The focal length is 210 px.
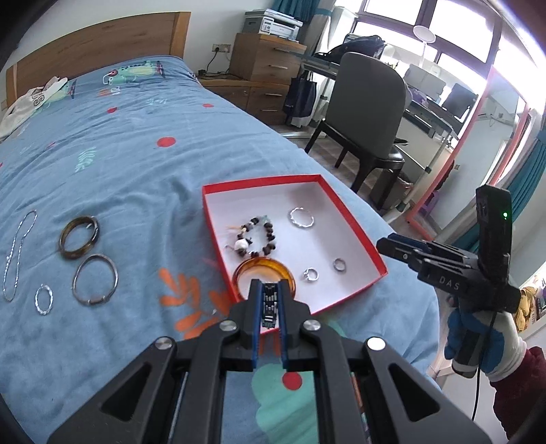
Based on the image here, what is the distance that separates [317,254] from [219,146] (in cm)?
30.0

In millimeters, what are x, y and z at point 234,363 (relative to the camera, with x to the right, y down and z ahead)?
(-13, 50, 66)

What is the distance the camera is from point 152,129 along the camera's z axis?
16.83 inches

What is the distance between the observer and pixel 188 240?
0.258m

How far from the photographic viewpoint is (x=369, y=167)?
882mm

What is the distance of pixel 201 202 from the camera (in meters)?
0.302

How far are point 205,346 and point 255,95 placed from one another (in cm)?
180.1

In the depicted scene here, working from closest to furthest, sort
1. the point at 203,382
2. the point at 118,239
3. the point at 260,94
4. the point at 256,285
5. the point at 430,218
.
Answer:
the point at 203,382, the point at 256,285, the point at 118,239, the point at 260,94, the point at 430,218

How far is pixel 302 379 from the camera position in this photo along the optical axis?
0.180m

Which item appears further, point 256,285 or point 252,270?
point 252,270

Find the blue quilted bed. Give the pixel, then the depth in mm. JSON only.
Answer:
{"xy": [137, 164], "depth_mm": 327}

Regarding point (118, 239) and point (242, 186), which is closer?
point (118, 239)

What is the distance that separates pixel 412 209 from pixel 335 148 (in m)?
0.909

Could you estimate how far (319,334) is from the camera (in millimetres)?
74

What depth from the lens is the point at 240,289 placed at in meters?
0.237

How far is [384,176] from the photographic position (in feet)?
4.035

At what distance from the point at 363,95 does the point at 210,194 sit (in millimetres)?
875

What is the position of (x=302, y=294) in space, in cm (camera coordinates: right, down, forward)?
(4.1, 8.1, 25.1)
